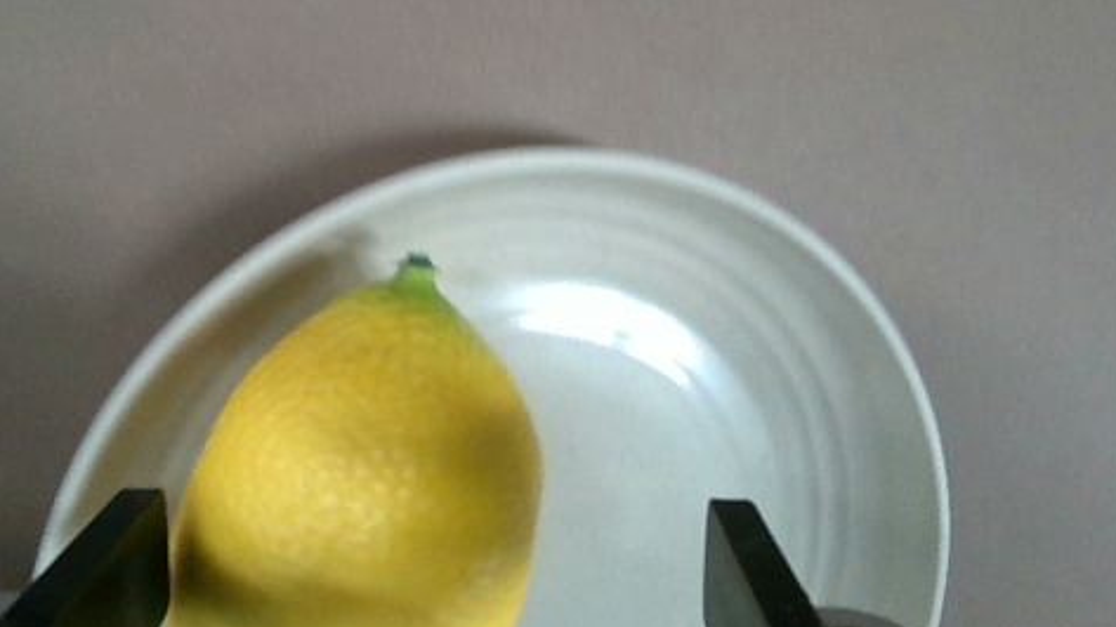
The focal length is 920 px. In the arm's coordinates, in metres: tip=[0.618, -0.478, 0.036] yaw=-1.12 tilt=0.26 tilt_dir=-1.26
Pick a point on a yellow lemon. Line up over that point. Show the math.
Yellow lemon: pixel (359, 515)
Going straight down, the gripper lands at: (438, 541)
Error right in the picture: about -0.017 m
Error up in the picture: about 0.018 m
Picture right, in the arm's axes = (cos(yaw), sin(yaw)) = (cos(-1.12), sin(-1.12)) = (0.436, -0.900)
Picture up, in the arm's axes = (-sin(yaw), cos(yaw)) = (0.900, 0.436)
Move = error right * picture right + error up * picture up = -0.017 * (0.436, -0.900) + 0.018 * (0.900, 0.436) = (0.009, 0.023) m
New position = tip + move = (0.618, -0.478) + (0.009, 0.023) = (0.627, -0.455) m
Distance to move = sqrt(0.009^2 + 0.023^2) = 0.025 m
Lined up before moving (within 0.02 m)? 0.025 >= 0.02, so no
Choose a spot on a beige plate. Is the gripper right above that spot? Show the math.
Beige plate: pixel (725, 354)
Going straight down, the gripper lands at: (438, 541)
Error right in the picture: about 0.069 m
Error up in the picture: about 0.021 m
Picture right, in the arm's axes = (cos(yaw), sin(yaw)) = (cos(-1.12), sin(-1.12)) = (0.436, -0.900)
Picture up, in the arm's axes = (-sin(yaw), cos(yaw)) = (0.900, 0.436)
Move = error right * picture right + error up * picture up = 0.069 * (0.436, -0.900) + 0.021 * (0.900, 0.436) = (0.049, -0.053) m
New position = tip + move = (0.618, -0.478) + (0.049, -0.053) = (0.667, -0.531) m
Distance to move = sqrt(0.049^2 + (-0.053)^2) = 0.072 m
Lined up (within 0.02 m)? 0.072 >= 0.02, so no
